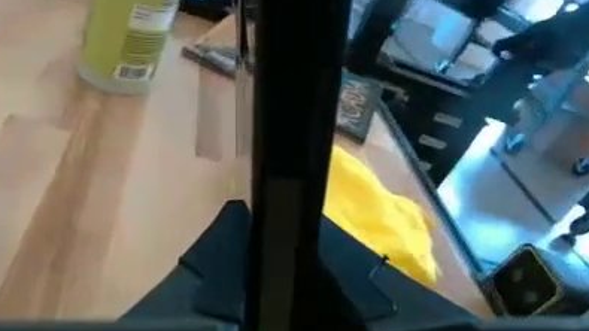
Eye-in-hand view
- pixel (8, 224) distance to camera (cm): 24.8
- real distance pixel (519, 207) to pixel (579, 109) (cm): 105.4
- far object pixel (519, 207) vs pixel (363, 219): pixel (519, 207)
- camera-to-pixel (54, 111) distance (cm): 34.5
- viewer distance to pixel (471, 5) (cm): 18.1
- farther of pixel (579, 109) and pixel (415, 196): pixel (579, 109)
